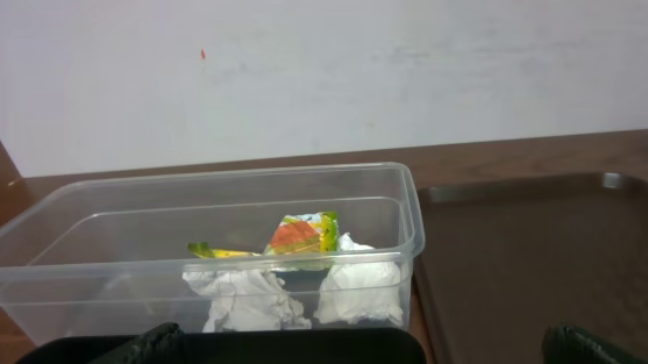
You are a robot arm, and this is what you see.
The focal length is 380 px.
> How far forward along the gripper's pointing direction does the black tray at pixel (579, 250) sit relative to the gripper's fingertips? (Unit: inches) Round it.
10 in.
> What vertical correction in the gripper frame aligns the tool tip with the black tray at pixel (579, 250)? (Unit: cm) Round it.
Down by 13 cm.
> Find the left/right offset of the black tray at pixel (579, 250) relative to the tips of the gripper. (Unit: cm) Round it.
Right by 21 cm.
